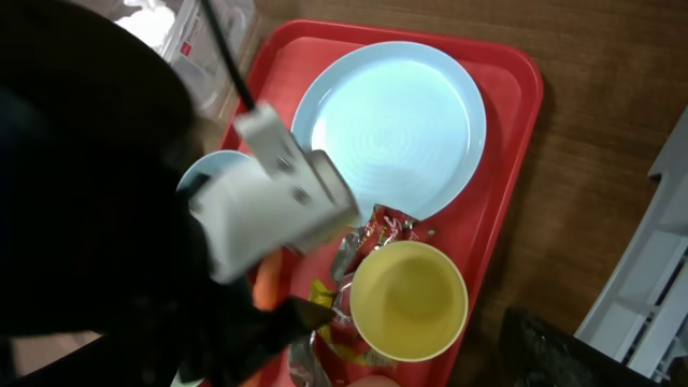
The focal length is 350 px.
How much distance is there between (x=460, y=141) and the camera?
0.312 m

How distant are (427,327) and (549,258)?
4.47 inches

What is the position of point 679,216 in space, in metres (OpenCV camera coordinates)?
(0.200, 0.014, 0.203)

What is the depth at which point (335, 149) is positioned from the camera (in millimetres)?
354

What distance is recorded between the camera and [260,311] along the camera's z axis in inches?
6.65

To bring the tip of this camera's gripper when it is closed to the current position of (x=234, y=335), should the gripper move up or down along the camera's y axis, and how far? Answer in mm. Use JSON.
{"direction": "down", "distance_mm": 32}

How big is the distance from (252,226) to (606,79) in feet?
1.040

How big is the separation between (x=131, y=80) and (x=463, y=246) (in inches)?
10.64

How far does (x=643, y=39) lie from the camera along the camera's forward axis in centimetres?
28.8

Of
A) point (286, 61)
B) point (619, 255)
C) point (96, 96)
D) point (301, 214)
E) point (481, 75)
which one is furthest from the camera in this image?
point (286, 61)

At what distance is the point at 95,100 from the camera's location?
0.085 metres

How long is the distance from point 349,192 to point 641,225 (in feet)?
0.696

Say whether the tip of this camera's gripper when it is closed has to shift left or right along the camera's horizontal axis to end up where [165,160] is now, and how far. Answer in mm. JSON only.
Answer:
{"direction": "left", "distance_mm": 48}

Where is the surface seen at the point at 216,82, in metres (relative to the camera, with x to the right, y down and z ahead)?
(-0.147, -0.131, 0.413)

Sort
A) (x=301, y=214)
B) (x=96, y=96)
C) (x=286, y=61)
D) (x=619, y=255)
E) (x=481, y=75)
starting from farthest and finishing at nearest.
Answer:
1. (x=286, y=61)
2. (x=481, y=75)
3. (x=619, y=255)
4. (x=301, y=214)
5. (x=96, y=96)

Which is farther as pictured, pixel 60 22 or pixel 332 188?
pixel 332 188

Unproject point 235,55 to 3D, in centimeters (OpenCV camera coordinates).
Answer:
(-12.8, -16.9, 42.6)

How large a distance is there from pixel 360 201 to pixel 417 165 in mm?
63

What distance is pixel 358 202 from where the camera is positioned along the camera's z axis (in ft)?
1.096

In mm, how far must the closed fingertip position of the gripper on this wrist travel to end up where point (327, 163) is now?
83

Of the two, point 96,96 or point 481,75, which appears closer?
point 96,96

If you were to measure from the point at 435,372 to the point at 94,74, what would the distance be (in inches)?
11.51

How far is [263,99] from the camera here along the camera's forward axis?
0.402m

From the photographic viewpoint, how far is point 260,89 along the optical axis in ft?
1.332

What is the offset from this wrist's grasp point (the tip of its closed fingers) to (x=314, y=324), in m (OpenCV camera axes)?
(-0.014, 0.038, 0.098)

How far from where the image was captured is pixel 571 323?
26.5 cm

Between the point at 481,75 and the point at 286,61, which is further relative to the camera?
the point at 286,61
